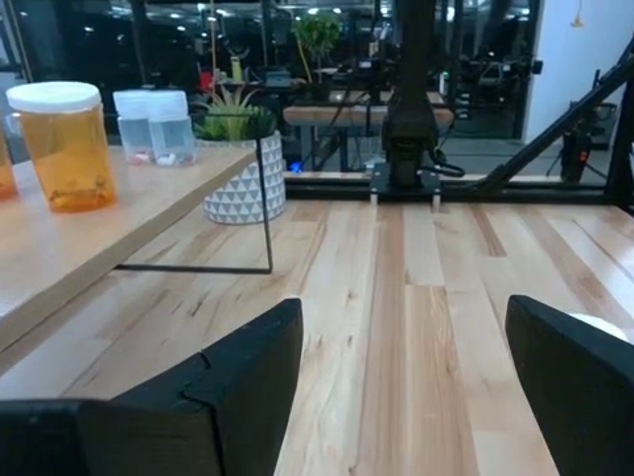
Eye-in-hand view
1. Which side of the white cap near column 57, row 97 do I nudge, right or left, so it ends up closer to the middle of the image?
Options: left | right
left
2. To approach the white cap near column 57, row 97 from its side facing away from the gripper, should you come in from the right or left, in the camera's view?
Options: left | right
left
